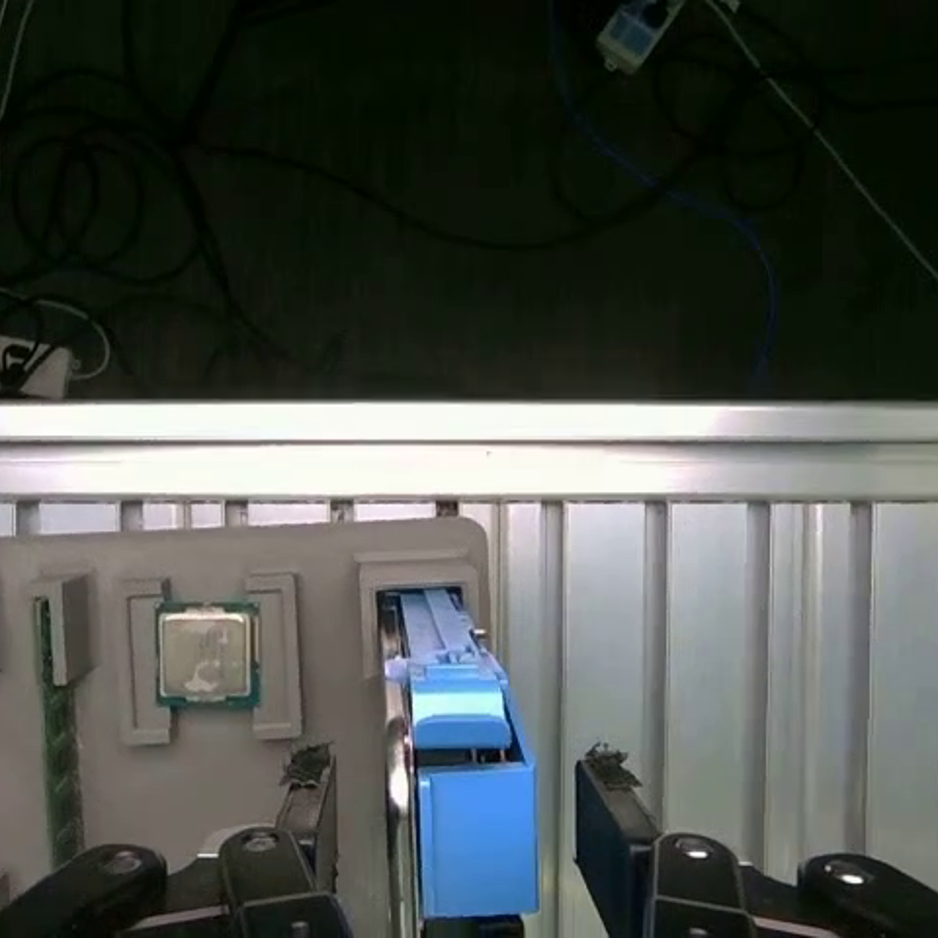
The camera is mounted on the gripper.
[request] Is the processor chip less than 90 mm wide from edge to edge? Answer yes or no.
[reply] yes
[request] Quick one: is the grey tray at pixel 112,567 closer to the lens than the disk, or farther?
[reply] farther
[request] For the disk, the stationary target, which direction must the processor chip be moved horizontally in the image?
[reply] right
